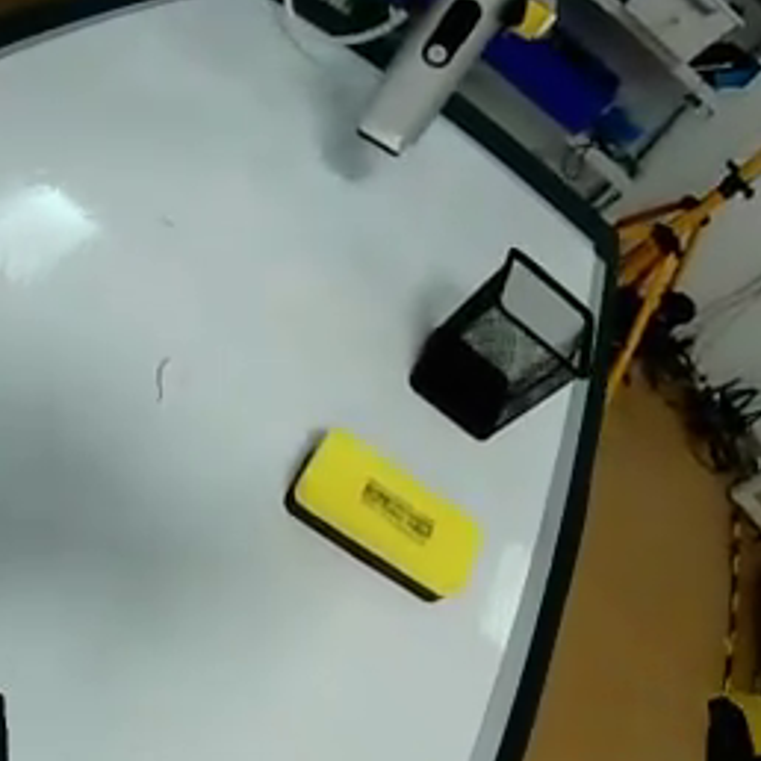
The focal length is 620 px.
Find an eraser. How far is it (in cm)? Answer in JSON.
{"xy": [387, 514], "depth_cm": 33.5}
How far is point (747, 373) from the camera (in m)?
2.493
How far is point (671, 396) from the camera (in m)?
2.388
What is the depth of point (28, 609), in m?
0.242
